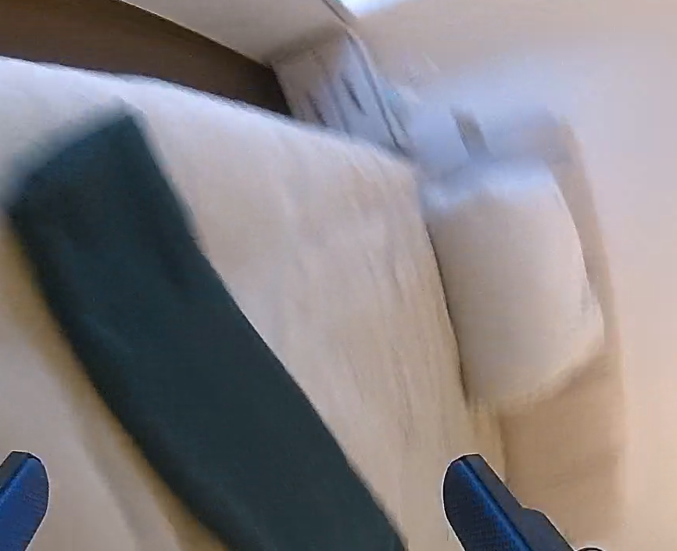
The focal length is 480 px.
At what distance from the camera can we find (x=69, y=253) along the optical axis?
0.605 ft

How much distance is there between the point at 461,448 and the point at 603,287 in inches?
47.24

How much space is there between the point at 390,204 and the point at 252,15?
925 millimetres

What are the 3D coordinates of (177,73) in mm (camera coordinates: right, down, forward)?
(-436, -590, 1252)

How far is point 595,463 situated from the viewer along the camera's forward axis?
196.9 cm

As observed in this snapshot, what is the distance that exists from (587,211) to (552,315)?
2.864 feet

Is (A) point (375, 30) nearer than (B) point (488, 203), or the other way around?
(B) point (488, 203)

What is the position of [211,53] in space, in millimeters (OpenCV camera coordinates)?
(-394, -755, 1474)

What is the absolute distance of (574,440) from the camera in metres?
1.968

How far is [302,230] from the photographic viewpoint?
43.7 centimetres

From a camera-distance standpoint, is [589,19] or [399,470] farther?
[589,19]

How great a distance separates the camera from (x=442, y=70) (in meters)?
1.933

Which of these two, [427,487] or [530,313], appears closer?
[427,487]

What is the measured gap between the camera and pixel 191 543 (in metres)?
0.211

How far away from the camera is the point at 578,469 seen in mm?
1992

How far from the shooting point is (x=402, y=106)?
6.235 feet

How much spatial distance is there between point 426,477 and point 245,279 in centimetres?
52.0

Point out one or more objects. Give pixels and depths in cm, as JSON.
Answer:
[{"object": "pillow", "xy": [510, 269], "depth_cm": 118.8}]
